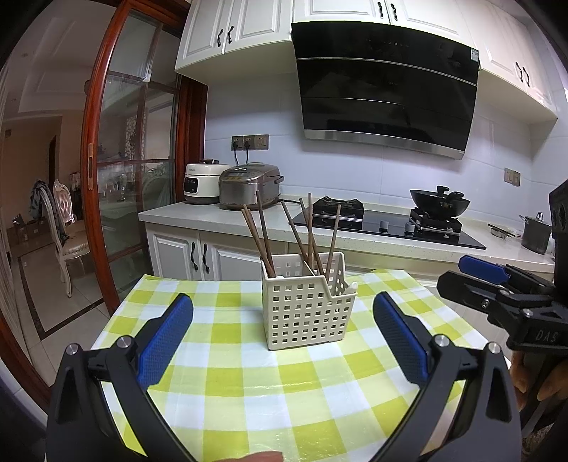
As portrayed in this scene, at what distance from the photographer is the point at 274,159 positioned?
127.3 cm

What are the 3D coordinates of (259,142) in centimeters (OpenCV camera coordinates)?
(-14.8, -56.6, 127.0)

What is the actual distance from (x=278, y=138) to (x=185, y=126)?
2.197ft

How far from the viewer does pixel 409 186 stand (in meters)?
1.072

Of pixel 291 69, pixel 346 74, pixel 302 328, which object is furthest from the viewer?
pixel 291 69

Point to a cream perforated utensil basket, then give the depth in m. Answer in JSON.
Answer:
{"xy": [307, 307], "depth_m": 0.322}

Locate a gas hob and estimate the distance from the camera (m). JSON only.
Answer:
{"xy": [389, 227], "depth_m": 0.778}

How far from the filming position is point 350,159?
1.138m

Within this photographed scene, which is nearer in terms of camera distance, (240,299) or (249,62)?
(240,299)

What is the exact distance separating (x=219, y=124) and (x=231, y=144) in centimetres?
18.1

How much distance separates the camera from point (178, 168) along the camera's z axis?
1.321 meters

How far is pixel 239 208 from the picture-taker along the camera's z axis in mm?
1003

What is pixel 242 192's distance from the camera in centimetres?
96.7

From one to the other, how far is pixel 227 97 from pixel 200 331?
1.427 metres

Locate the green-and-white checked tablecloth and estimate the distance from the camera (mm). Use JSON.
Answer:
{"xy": [249, 391], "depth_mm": 254}

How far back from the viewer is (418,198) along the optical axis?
0.812 meters

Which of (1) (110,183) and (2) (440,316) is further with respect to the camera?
(1) (110,183)

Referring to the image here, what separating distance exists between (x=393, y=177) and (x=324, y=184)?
406 millimetres

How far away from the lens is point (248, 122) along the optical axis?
1.254 m

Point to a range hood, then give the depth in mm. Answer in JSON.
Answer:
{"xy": [386, 92], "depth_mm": 779}

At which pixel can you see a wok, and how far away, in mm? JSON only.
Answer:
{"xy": [440, 203], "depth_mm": 702}

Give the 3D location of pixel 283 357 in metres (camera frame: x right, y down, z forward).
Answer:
(0.001, 0.206, 0.326)

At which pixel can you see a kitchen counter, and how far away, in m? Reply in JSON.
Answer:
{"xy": [219, 217], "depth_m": 0.876}
